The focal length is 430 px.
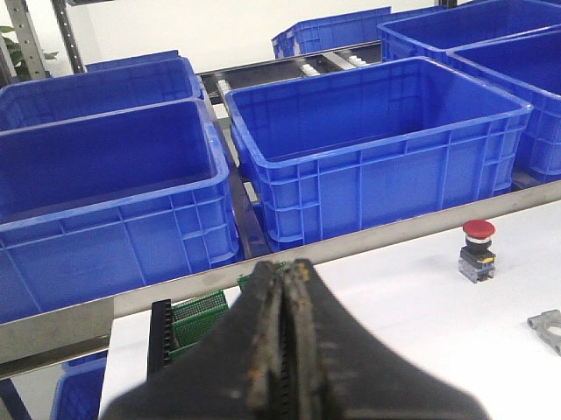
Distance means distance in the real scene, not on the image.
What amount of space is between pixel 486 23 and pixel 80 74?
108.5cm

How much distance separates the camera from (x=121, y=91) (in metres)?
1.043

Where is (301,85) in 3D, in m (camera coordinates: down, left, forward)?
(-0.205, -0.039, 0.838)

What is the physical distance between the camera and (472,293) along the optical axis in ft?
1.815

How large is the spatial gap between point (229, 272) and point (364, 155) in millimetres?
256

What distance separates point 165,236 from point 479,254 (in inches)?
16.19

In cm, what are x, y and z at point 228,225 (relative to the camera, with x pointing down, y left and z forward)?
(4.9, 7.5, 60.5)

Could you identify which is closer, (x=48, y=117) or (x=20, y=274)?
(x=20, y=274)

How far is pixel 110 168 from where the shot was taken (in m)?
0.815

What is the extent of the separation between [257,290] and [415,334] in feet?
1.503

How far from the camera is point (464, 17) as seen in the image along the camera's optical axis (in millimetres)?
1193

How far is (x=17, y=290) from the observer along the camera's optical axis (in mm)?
559

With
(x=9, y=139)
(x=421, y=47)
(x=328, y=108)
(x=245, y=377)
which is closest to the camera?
(x=245, y=377)

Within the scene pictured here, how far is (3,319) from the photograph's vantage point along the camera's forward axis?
577mm

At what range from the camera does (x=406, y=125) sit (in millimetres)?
942

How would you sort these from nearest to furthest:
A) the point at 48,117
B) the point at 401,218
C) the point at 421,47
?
the point at 401,218, the point at 421,47, the point at 48,117

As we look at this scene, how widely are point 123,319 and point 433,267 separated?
0.440 metres

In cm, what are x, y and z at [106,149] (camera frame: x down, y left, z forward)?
(-7.7, 32.2, 79.8)

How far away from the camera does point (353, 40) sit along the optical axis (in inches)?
71.30

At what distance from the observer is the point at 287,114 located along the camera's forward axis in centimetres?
85.7

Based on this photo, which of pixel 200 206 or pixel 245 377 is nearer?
pixel 245 377

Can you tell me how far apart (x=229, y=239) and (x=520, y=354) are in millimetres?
377

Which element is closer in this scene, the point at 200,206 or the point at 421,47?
the point at 200,206
